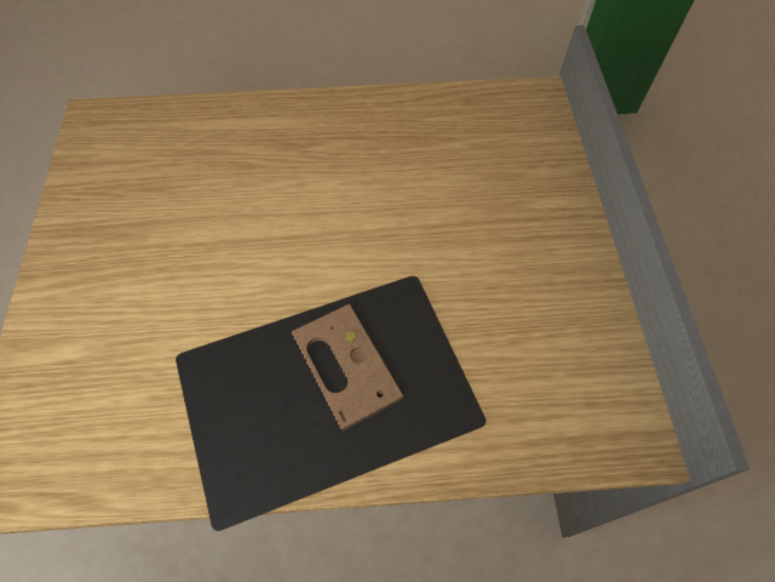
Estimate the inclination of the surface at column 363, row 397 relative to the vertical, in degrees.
90 deg

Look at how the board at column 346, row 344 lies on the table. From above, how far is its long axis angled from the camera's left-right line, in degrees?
61 deg

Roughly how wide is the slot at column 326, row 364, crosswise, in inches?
1.6 inches

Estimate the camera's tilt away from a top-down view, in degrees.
29 deg

